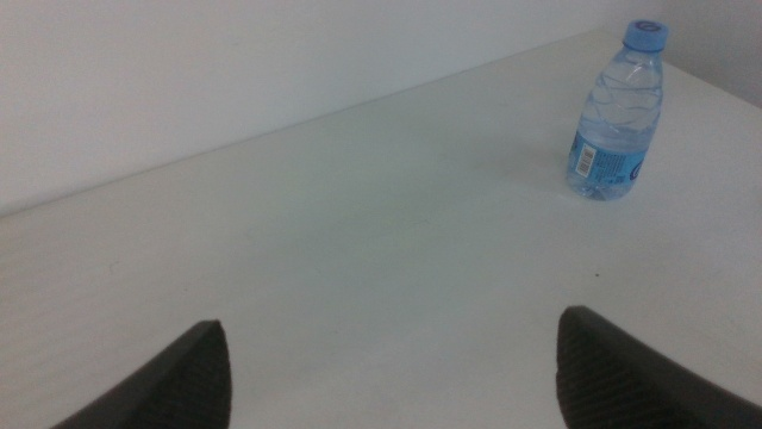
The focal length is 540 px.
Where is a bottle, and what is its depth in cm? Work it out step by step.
Position in the image: (617, 113)
Endpoints: (590, 198), (653, 22)
Span in the image = √((653 − 590)² + (198 − 22)²) = 187 px
Real span ≈ 16.5 cm
Distance from the camera = focal length × real span ÷ span in the image = 540 × 16.5 ÷ 187 = 47.6 cm
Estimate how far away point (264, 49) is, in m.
0.575
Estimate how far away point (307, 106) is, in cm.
64.5
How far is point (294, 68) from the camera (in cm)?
60.6
